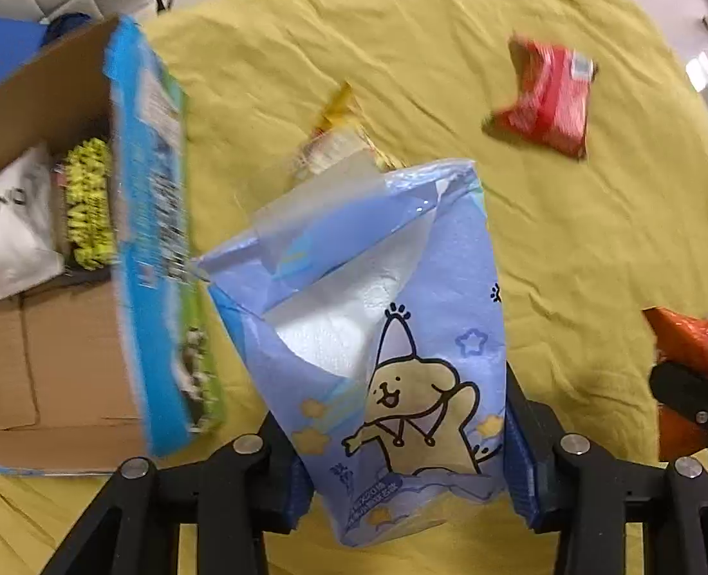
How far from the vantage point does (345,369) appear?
0.261 ft

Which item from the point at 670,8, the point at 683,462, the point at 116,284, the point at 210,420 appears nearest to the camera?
the point at 683,462

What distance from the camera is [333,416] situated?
82 mm

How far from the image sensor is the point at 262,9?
0.27 m

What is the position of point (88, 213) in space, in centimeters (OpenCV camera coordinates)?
(-19.7, -5.0, 23.8)

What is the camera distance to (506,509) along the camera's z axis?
0.808 ft

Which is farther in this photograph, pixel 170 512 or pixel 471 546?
pixel 471 546

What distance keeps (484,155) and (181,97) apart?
0.23 m

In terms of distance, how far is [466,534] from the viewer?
246mm

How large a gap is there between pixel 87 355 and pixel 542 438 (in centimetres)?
31.3

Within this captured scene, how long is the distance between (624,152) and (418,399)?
30.5 centimetres

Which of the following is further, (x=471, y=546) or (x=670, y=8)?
(x=670, y=8)

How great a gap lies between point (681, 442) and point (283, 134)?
0.30 meters

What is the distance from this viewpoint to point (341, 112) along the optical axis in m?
0.22

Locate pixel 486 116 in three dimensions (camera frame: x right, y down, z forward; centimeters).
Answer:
(9.8, -13.0, 26.7)

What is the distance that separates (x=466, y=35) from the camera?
27.3cm

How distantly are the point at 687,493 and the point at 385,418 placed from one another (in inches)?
2.65

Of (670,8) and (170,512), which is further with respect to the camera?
(670,8)

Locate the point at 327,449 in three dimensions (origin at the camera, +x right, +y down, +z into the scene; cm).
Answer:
(-0.7, 3.6, 8.4)

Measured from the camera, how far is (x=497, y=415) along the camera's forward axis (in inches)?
3.30

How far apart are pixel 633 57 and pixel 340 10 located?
287mm

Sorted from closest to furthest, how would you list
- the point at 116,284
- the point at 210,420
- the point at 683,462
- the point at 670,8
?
1. the point at 683,462
2. the point at 210,420
3. the point at 116,284
4. the point at 670,8

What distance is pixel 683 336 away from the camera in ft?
0.36
